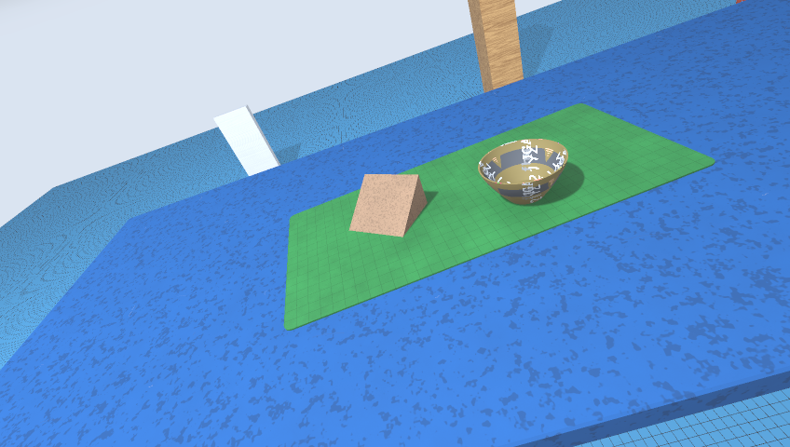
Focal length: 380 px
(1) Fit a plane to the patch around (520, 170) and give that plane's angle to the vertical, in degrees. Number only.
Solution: 34
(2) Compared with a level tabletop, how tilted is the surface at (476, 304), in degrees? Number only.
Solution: 0
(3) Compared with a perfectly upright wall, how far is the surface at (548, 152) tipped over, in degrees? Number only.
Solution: 26
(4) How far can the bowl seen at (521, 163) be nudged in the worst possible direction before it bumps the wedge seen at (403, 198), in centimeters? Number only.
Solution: 8
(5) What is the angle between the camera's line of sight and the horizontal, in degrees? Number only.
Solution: 34
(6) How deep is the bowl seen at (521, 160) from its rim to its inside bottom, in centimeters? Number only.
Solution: 4
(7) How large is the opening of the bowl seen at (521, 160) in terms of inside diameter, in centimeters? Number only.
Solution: 9
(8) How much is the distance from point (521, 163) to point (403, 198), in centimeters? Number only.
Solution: 15
